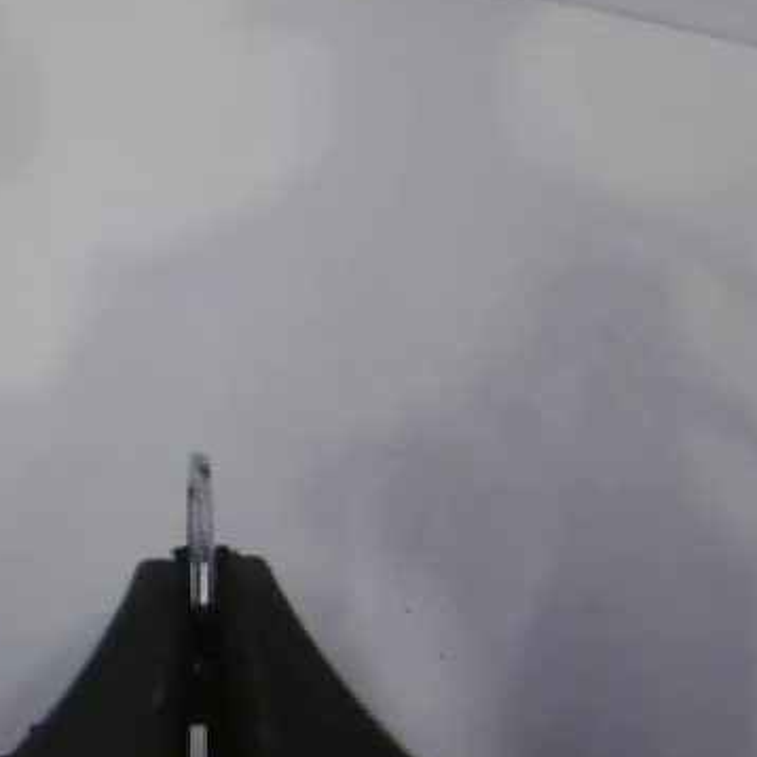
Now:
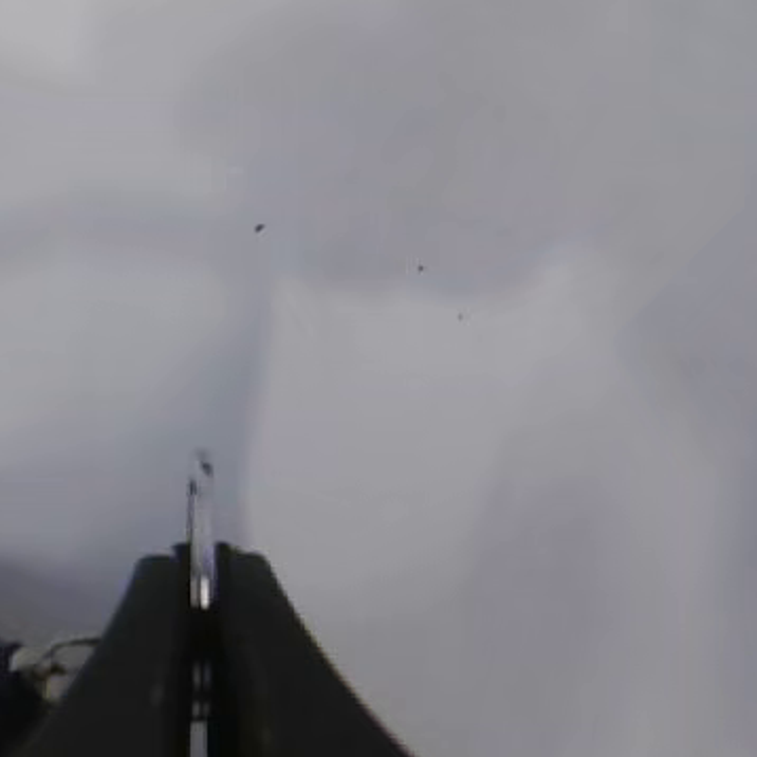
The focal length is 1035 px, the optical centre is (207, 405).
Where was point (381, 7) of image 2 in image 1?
[356, 379]
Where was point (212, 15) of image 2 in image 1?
[220, 378]
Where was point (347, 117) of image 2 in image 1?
[331, 463]
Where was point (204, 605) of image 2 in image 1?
on the gripper
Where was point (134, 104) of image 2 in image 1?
[153, 444]
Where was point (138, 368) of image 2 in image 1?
hidden
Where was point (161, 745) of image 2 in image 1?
on the gripper
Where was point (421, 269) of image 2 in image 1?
[397, 591]
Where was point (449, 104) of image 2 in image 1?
[413, 457]
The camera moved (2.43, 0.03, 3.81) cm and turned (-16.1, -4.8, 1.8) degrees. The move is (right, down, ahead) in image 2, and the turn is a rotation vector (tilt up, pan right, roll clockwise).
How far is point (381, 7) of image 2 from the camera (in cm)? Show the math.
Same point in image 1: (356, 379)
Lens distortion: small
With the camera's turn undone = (356, 379) rotated by (16.1, 4.8, -1.8) degrees = (450, 68)
Disparity in x = 450 − 381 = 69 px
Pixels from centre = 450 − 207 = 243 px
Depth = (focal length × move right − pixels from centre × move ahead) ÷ disparity = (1035 × 2.43 − 243 × 3.81) ÷ 69 = (2515.05 − 925.83) ÷ 69 = 1589.22 ÷ 69 = 23.0 cm
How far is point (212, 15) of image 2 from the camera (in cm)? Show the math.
Same point in image 1: (220, 378)
Lens distortion: small
With the camera's turn undone = (220, 378) rotated by (16.1, 4.8, -1.8) degrees = (305, 74)
Disparity in x = 305 − 212 = 93 px
Pixels from centre = 305 − 207 = 98 px
Depth = (focal length × move right − pixels from centre × move ahead) ÷ disparity = (1035 × 2.43 − 98 × 3.81) ÷ 93 = (2515.05 − 373.38) ÷ 93 = 2141.67 ÷ 93 = 23.0 cm
